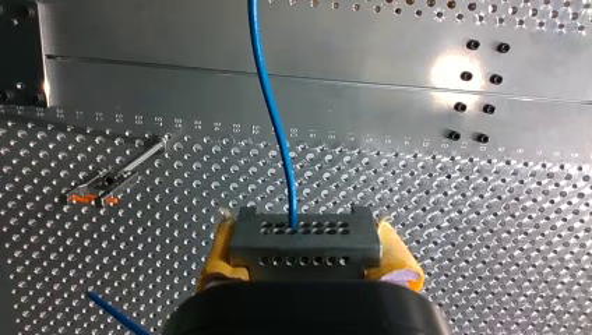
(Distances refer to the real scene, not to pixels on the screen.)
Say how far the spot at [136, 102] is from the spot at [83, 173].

9.9 centimeters.

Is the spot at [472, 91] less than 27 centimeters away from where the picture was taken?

No.

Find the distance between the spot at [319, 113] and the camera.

43.3 centimeters.

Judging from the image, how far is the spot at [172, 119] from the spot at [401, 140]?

23.9 centimeters.

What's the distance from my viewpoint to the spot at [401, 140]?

44.3 centimeters.

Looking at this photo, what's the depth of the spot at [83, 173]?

44.9 centimeters.

